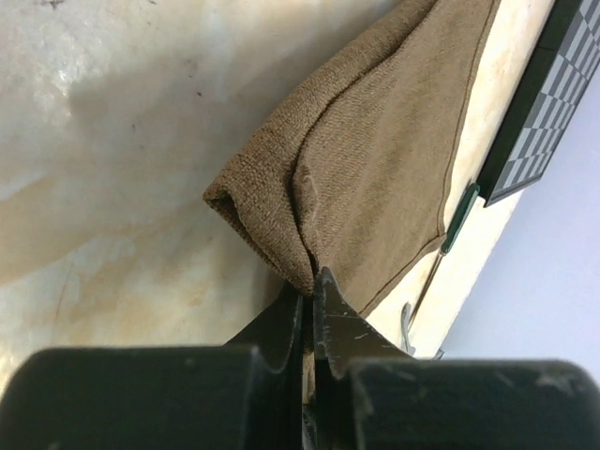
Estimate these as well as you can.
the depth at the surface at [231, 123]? About 141 mm.
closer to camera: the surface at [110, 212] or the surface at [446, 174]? The surface at [110, 212].
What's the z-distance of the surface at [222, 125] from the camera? About 139 mm.
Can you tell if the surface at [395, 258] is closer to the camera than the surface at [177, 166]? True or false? False.
